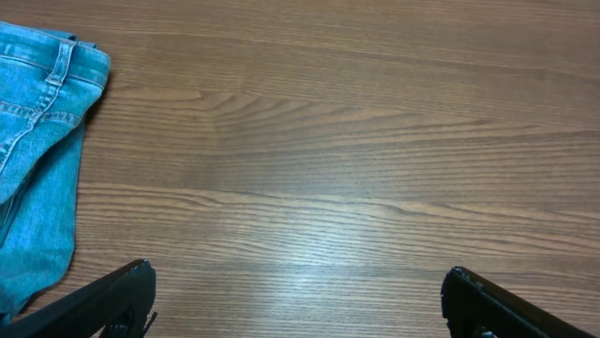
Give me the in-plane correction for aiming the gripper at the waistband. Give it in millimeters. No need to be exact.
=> left: 264 / up: 51
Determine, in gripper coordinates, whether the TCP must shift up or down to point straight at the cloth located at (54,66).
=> up
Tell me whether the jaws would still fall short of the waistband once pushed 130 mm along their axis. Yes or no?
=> yes
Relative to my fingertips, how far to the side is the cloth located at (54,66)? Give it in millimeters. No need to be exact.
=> left: 245
